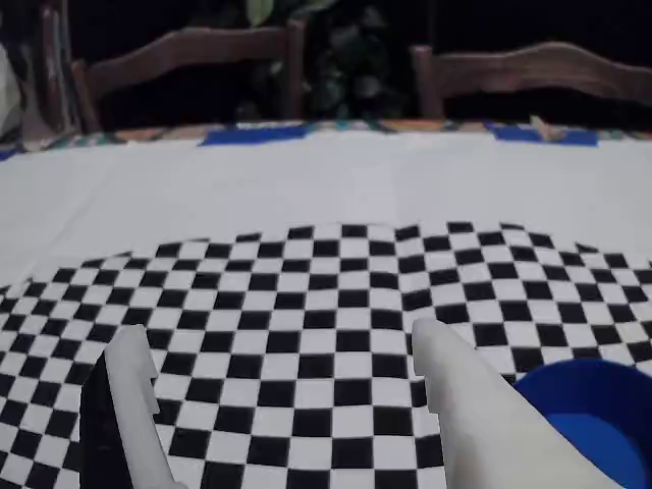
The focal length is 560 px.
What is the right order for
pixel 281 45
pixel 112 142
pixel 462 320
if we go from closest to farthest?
pixel 462 320, pixel 112 142, pixel 281 45

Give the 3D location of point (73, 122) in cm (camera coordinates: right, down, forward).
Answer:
(-69.5, -27.9, 112.9)

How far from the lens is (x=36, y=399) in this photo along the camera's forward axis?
25.9cm

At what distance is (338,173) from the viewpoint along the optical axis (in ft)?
1.654

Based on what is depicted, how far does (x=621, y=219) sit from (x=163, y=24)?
2.900ft

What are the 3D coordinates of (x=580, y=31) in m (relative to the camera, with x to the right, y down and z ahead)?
(0.413, -0.404, 0.935)

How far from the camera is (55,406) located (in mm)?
257

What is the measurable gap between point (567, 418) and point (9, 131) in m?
1.364

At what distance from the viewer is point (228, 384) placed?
0.940 feet

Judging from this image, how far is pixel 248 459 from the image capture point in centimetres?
24.1

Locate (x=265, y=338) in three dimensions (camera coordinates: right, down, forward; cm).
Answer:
(-5.9, 5.7, 31.8)

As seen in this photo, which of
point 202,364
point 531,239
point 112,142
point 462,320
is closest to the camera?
point 202,364

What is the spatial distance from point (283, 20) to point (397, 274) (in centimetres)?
67.7

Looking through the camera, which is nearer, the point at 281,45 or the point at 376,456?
the point at 376,456

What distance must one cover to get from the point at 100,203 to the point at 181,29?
0.600 meters

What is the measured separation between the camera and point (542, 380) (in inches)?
9.59

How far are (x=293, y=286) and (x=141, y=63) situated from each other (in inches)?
21.15

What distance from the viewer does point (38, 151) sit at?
0.594 metres

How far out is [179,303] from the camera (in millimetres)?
347

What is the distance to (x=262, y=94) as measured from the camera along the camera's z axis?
0.990m

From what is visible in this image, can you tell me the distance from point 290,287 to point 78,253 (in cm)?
18.6

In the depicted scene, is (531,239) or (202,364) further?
(531,239)
